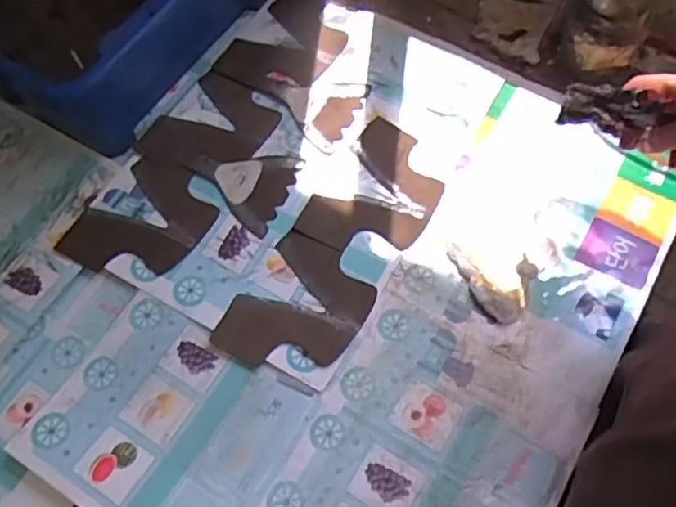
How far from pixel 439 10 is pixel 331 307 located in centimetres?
46.7

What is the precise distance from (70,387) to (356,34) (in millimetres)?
601

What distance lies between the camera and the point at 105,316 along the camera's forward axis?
2.497 ft

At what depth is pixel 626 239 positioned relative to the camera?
0.78m

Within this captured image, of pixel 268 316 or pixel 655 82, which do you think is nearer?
pixel 655 82

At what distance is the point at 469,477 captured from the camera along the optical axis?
66.9cm

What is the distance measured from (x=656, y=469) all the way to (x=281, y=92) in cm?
65.9

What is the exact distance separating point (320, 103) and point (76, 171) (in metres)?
0.34

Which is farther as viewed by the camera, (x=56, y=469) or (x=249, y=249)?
(x=249, y=249)

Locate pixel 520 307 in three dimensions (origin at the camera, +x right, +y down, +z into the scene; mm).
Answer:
(216, 64, 742)

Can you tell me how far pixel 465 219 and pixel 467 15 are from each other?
31.4 cm

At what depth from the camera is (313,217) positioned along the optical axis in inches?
31.66

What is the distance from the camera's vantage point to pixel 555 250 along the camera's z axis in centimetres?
76.6

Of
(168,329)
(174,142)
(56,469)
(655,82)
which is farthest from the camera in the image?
(174,142)

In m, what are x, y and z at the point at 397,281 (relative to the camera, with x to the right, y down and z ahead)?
(0.072, 0.034, 0.765)

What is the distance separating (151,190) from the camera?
2.692 ft

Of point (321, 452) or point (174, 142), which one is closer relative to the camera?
point (321, 452)

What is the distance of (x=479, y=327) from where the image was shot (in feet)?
2.42

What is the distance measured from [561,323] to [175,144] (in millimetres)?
546

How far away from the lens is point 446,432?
2.259ft

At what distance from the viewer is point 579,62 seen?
84.1 centimetres

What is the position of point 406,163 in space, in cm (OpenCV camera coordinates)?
(8.9, -11.7, 82.4)

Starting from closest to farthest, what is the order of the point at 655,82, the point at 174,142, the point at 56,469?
the point at 655,82 < the point at 56,469 < the point at 174,142
